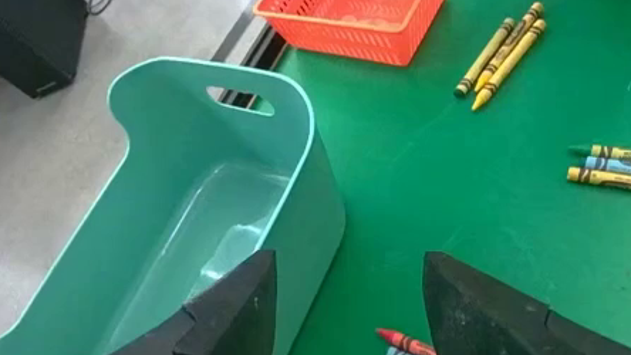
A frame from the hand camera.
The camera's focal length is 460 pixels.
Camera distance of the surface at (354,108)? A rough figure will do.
Depth: 40 cm.

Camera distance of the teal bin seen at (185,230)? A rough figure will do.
Depth: 39 cm.

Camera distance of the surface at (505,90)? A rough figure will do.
Depth: 35 cm.

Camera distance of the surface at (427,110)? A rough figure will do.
Depth: 37 cm.

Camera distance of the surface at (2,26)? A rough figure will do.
Depth: 191 cm.

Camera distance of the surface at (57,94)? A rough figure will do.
Depth: 225 cm.

